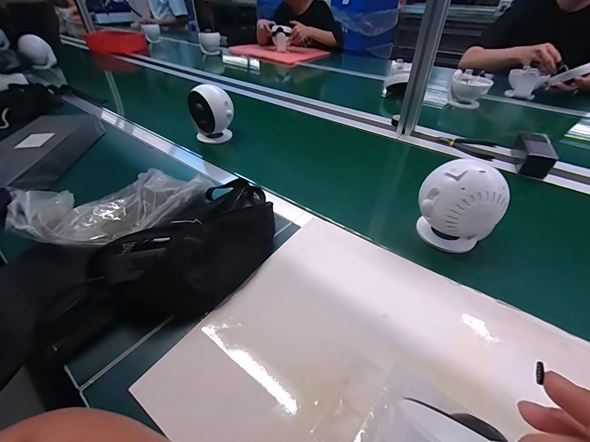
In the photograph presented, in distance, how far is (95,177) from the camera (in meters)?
0.796

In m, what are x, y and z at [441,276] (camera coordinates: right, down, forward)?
(0.211, 0.081, 0.406)

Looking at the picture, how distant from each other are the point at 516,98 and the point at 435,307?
104.8 cm

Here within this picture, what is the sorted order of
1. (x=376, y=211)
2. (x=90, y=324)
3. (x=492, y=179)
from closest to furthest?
(x=90, y=324), (x=492, y=179), (x=376, y=211)

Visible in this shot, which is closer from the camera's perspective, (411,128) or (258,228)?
(258,228)

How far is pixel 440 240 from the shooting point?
1.563 ft

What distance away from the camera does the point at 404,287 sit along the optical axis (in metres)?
0.392

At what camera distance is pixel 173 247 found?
0.349 metres

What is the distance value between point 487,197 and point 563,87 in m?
0.920

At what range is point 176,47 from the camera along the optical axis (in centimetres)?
227.3

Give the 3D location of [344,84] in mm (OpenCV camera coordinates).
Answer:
(366, -1023, 2097)

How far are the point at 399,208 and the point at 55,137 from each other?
96.9 cm

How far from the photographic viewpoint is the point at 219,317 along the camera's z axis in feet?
1.172

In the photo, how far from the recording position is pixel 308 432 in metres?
0.265

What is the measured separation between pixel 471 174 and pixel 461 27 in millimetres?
1282

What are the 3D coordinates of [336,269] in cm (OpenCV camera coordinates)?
(6.1, 7.2, 41.2)

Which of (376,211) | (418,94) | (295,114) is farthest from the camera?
(376,211)

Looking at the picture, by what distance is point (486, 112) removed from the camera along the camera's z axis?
3.829 ft

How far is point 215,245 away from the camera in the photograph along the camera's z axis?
1.274 ft

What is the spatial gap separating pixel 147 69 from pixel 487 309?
2.424 meters

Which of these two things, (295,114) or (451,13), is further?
(451,13)

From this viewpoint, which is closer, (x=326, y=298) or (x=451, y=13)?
(x=326, y=298)

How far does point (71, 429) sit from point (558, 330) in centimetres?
51.4
